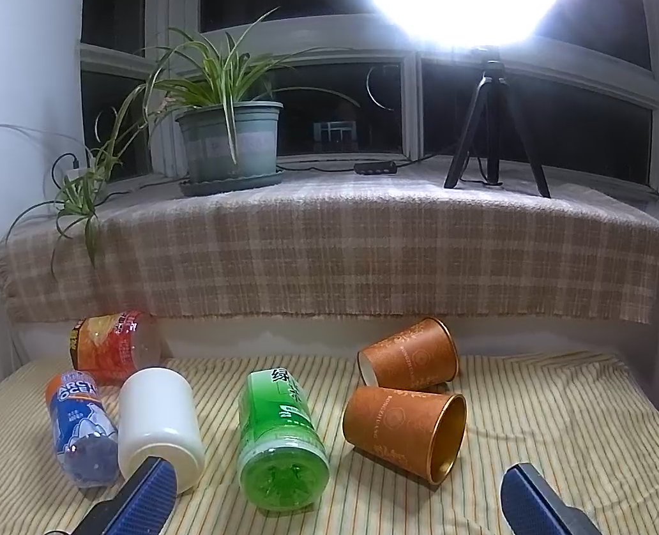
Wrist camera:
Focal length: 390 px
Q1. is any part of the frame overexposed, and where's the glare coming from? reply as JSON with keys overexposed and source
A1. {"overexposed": true, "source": "bright lamp on a tripod at the top right"}

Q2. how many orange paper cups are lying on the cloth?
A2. There are two orange paper cups.

Q3. Next, the distance between the point at pixel <115, 343> and the point at pixel <280, 439>. Give it in centimeters. Reply in plain English.
A3. Close to 25.8 cm.

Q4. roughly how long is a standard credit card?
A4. A standard credit card is about 8.6 cm long.

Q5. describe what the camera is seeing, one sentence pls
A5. Bottles and paper cups lie on a striped cloth in front of a cloth-covered window ledge that holds a potted plant and a lamp on a tripod, with gripper fingertips at the bottom edge.

